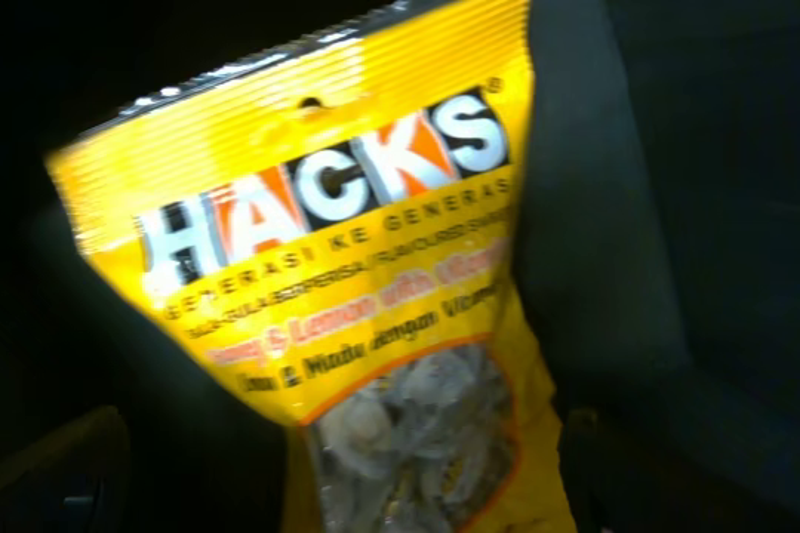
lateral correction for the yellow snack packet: Left.
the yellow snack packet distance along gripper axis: 1.1 inches.
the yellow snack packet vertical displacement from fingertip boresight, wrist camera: Up 1.6 inches.
